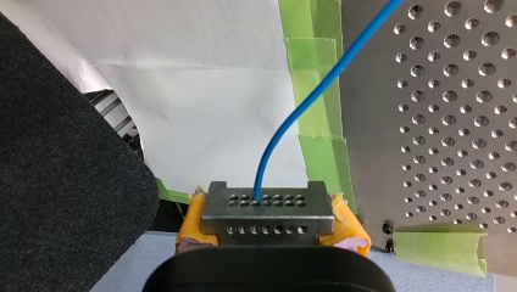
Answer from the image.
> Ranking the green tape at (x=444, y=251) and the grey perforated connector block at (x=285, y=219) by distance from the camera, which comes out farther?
the green tape
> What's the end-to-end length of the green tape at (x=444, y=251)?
73mm
